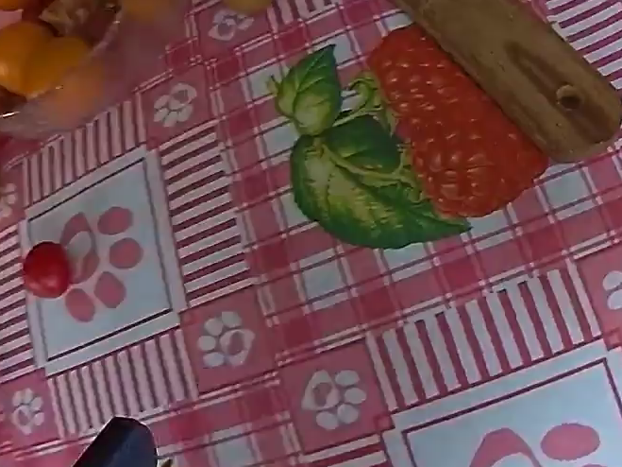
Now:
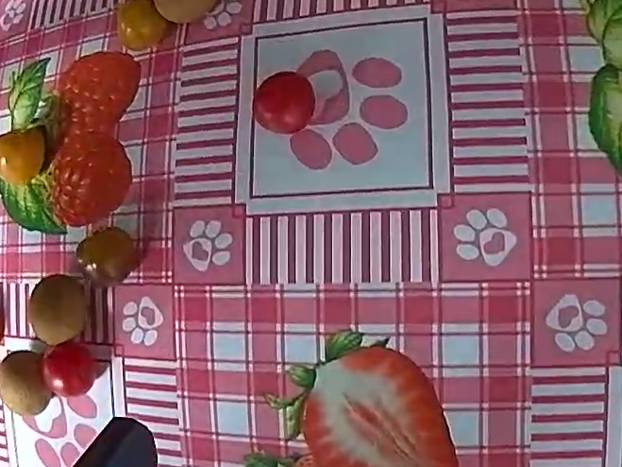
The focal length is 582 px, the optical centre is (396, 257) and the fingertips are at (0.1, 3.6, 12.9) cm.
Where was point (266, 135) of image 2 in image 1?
[47, 303]
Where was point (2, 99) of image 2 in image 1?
out of view
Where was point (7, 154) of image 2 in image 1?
out of view
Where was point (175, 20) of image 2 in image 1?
out of view
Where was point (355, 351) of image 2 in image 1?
out of view
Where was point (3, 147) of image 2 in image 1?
out of view
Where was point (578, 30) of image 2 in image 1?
[270, 115]
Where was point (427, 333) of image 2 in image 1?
[201, 445]
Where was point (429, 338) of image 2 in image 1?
[204, 450]
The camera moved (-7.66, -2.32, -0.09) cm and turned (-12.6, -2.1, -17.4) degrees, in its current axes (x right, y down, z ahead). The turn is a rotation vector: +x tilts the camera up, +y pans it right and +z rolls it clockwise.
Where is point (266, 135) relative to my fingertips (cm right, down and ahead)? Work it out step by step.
In image 1: (47, 303)
Lens distortion: too large to triangulate
Depth ≈ 19.9 cm
Right of the camera ≈ -4.6 cm
Down from the camera ≈ -4.3 cm
From the fingertips = (right, down, depth) − fingertips = (-4.6, -4.3, 19.9) − (0.1, 3.6, 12.9) = (-4.7, -7.9, 7.0) cm
Between the fingers? no
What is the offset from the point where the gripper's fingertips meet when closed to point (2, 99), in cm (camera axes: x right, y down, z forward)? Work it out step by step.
In image 1: out of view, so can't triangulate
Depth ≈ 22.5 cm
Right of the camera ≈ -19.0 cm
Down from the camera ≈ -7.6 cm
From the fingertips = (right, down, depth) − fingertips = (-19.0, -7.6, 22.5) − (0.1, 3.6, 12.9) = (-19.1, -11.2, 9.6) cm
Between the fingers? no
